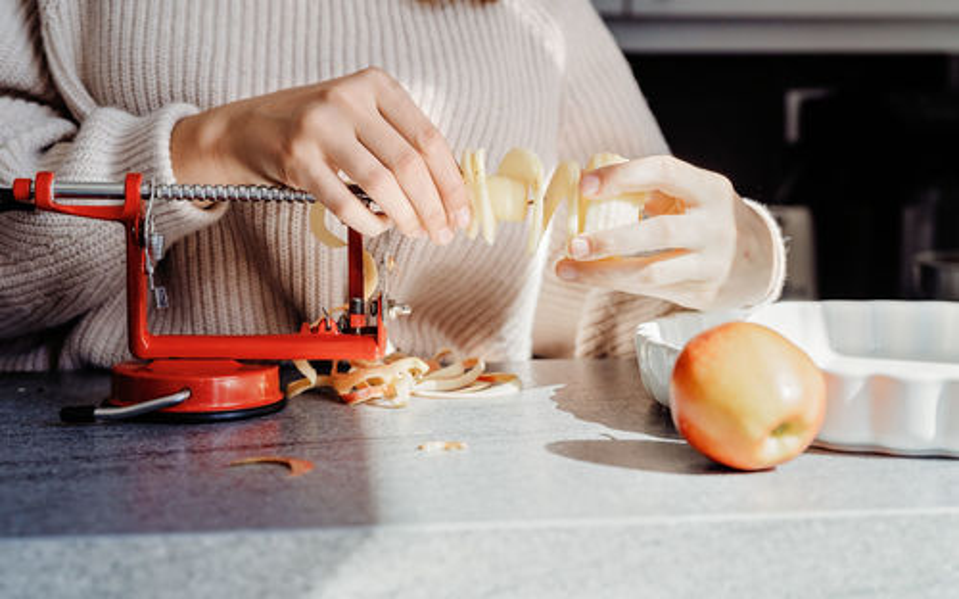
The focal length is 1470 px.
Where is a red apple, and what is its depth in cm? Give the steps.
Position in the image: (747, 396)
Opposite edges: (676, 367), (821, 425)
Span in the image = √((821 − 676)² + (425 − 367)²) = 156 px
True span ≈ 7.9 cm
Distance = focal length × true span / span in the image = 1470 × 7.9 / 156 = 74.4 cm
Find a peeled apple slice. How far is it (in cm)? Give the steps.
Position in the image: (532, 189)
Opposite edges: (518, 148), (534, 252)
Span in the image = √((534 − 518)² + (252 − 148)²) = 105 px
True span ≈ 6.2 cm
Distance = focal length × true span / span in the image = 1470 × 6.2 / 105 = 86.8 cm
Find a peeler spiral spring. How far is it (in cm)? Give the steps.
Position in the image: (240, 192)
Opposite edges: (154, 191), (369, 196)
Span in the image = √((369 − 154)² + (196 − 191)²) = 215 px
True span ≈ 12.2 cm
Distance = focal length × true span / span in the image = 1470 × 12.2 / 215 = 83.4 cm
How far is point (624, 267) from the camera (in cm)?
89.9
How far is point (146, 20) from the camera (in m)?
1.170
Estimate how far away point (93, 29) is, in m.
1.177
